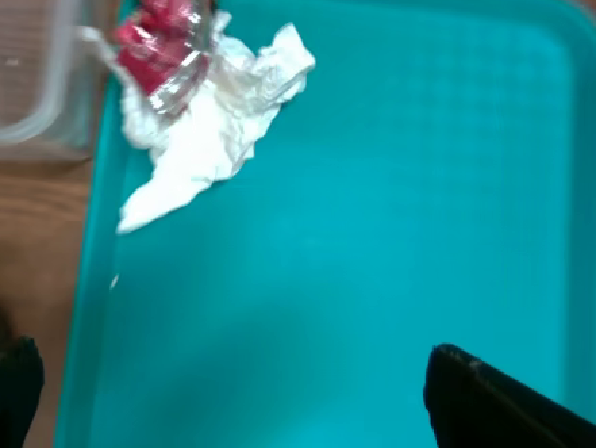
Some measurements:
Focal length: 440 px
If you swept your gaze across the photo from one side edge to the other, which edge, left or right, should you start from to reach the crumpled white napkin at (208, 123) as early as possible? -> left
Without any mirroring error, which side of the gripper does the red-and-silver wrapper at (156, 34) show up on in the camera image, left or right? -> left
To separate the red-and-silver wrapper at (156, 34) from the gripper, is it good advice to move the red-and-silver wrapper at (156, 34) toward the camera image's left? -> yes
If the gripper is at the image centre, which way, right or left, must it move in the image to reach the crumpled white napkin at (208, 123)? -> left
